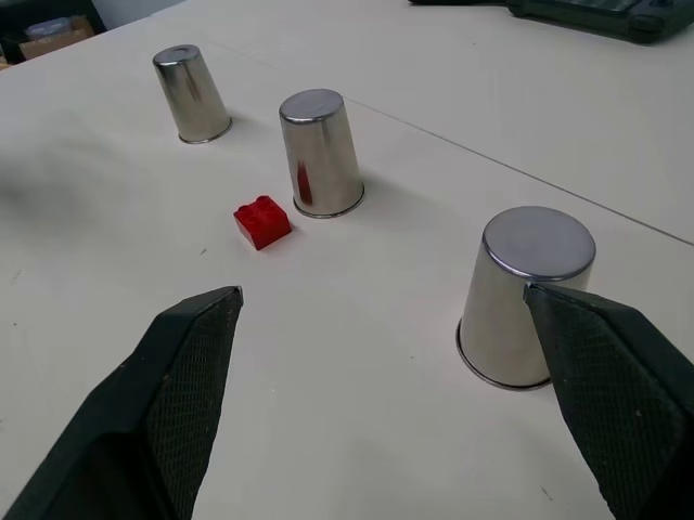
[request] In this image, which is closer: the point at (193, 416) or the point at (552, 313)?
[reply] the point at (193, 416)
[request] In this image, which is closer: the point at (305, 93) or the point at (617, 498)?
[reply] the point at (617, 498)
[request] In this image, which is closer: the point at (209, 393) or the point at (338, 118)?
[reply] the point at (209, 393)
[request] What depth would a depth sensor at the camera report for the point at (238, 146)? No need to be exact. Don't use digits.
[reply] forty centimetres
